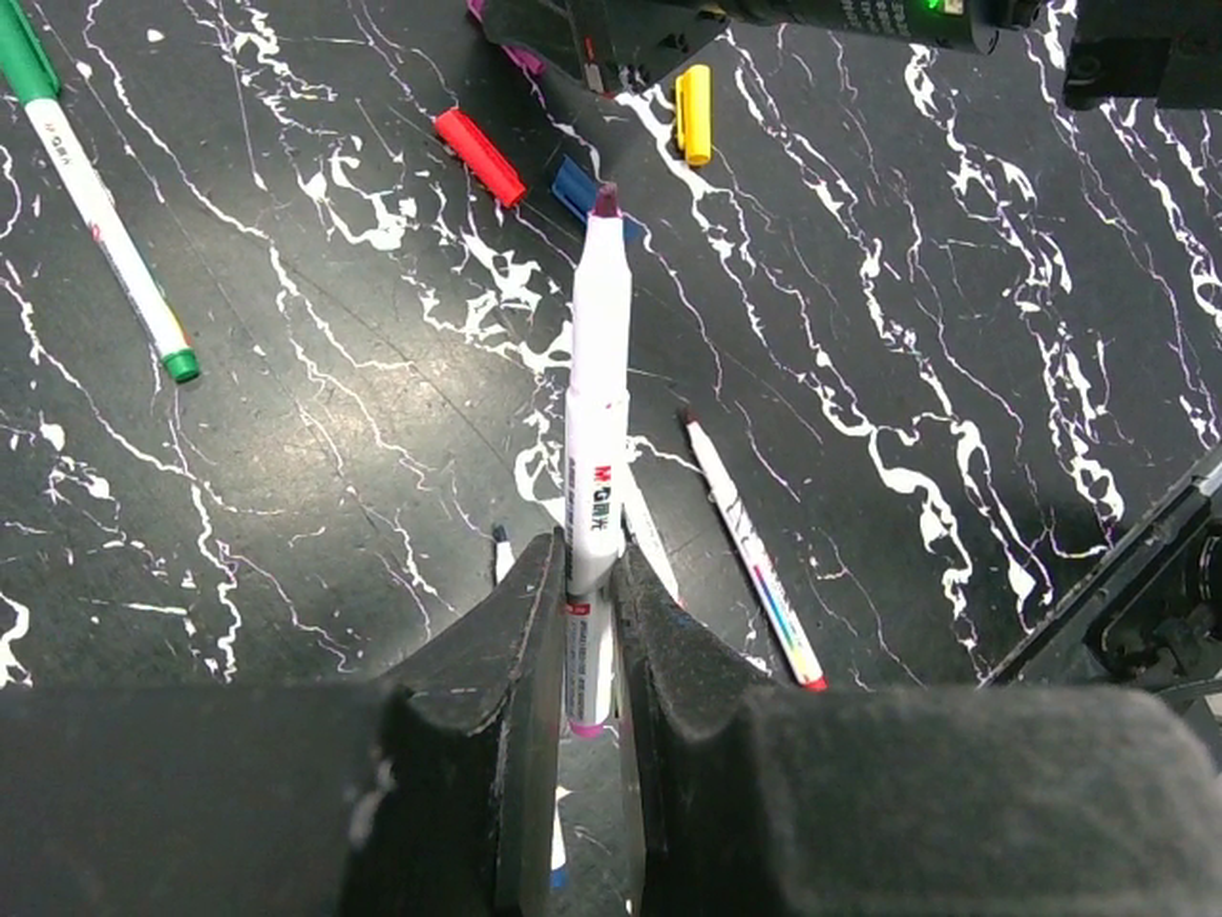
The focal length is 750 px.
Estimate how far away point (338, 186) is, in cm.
28.0
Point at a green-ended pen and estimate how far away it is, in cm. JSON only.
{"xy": [104, 199], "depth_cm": 24.6}
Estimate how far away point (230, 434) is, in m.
0.260
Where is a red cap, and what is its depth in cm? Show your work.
Pixel: (478, 155)
Opposite edges: (443, 114), (520, 197)
Apparent size = sqrt((520 - 443)**2 + (197 - 114)**2) = 113 px
True size ~ 4.2 cm
Depth = focal length * true size / apparent size = 750 * 4.2 / 113 = 27.9 cm
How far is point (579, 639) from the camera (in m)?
0.153
